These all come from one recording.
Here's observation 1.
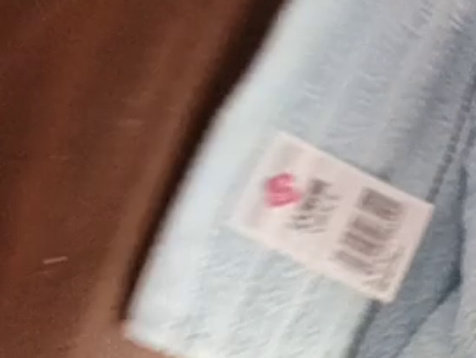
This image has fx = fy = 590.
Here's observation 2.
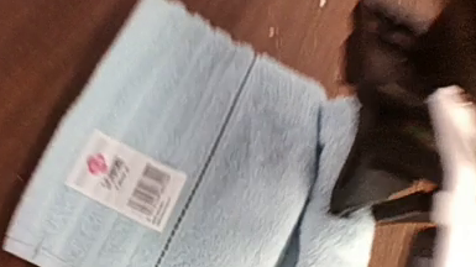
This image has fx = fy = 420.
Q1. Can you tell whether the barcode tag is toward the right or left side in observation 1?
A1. Right

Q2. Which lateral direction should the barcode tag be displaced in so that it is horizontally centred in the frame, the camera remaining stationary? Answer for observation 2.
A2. Right

